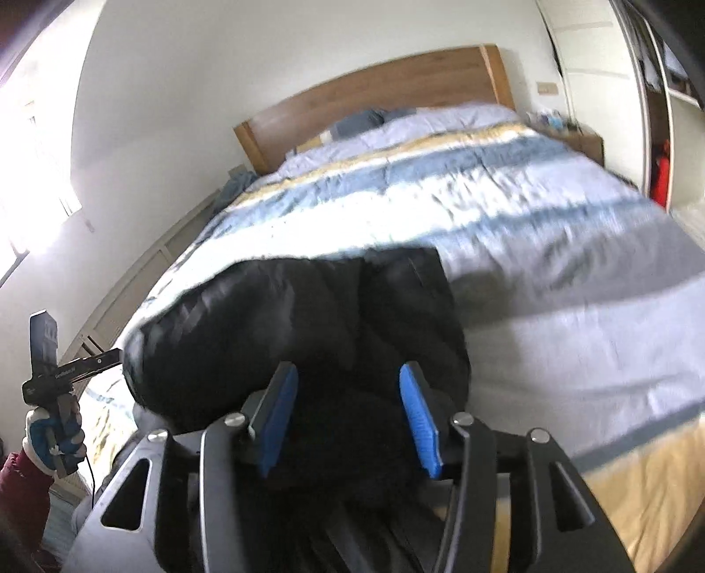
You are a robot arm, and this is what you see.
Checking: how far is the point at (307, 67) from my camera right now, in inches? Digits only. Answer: 49.2
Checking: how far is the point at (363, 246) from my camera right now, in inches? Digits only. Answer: 21.5
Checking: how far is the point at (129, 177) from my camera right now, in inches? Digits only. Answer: 45.7
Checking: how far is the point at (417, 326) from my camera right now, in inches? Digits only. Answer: 10.0
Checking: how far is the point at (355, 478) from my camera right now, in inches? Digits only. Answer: 6.7
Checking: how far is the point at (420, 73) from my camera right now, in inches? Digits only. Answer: 45.8
